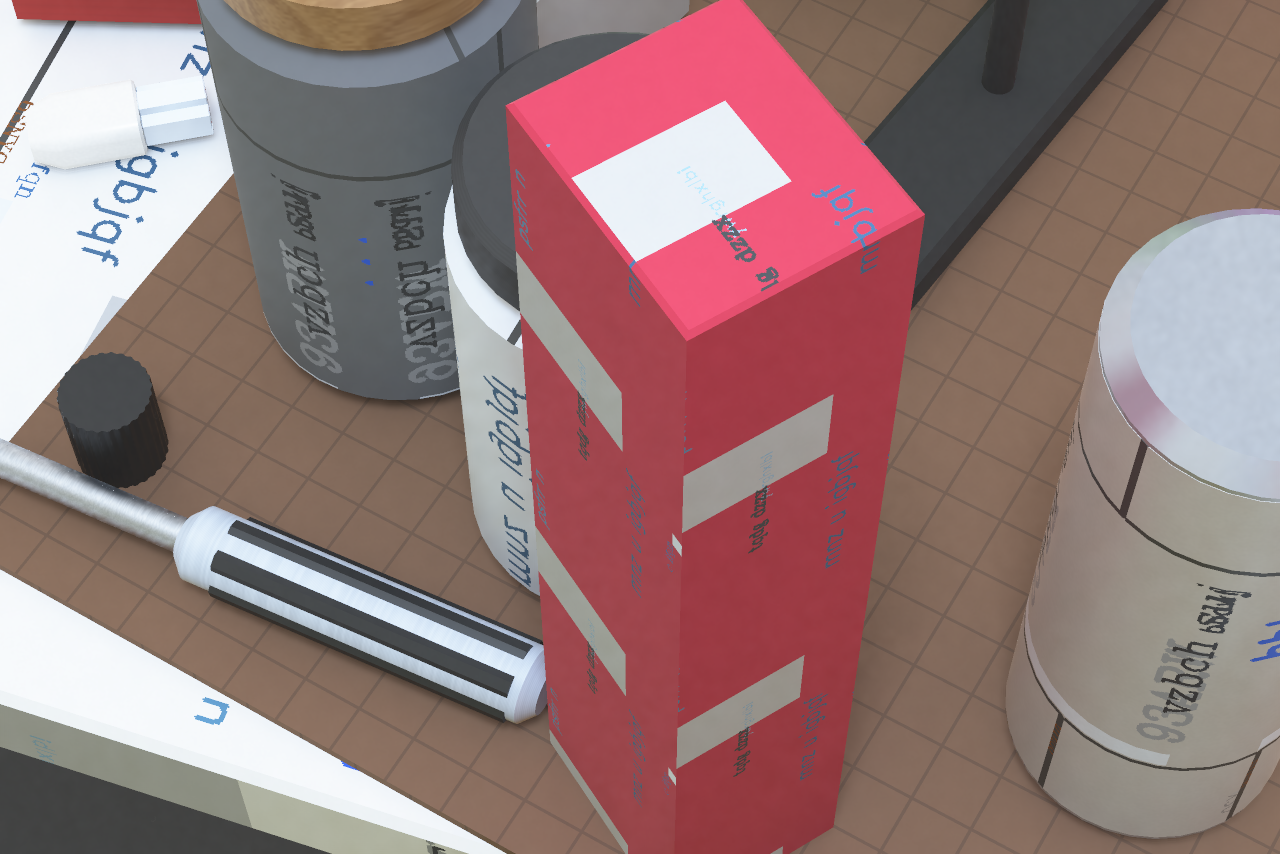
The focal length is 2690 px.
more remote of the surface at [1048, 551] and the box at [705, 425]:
surface at [1048, 551]
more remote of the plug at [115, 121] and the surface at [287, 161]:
plug at [115, 121]
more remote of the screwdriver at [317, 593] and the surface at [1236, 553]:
screwdriver at [317, 593]
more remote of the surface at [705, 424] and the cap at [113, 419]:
cap at [113, 419]
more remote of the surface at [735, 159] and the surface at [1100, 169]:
surface at [1100, 169]
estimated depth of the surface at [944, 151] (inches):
22.7
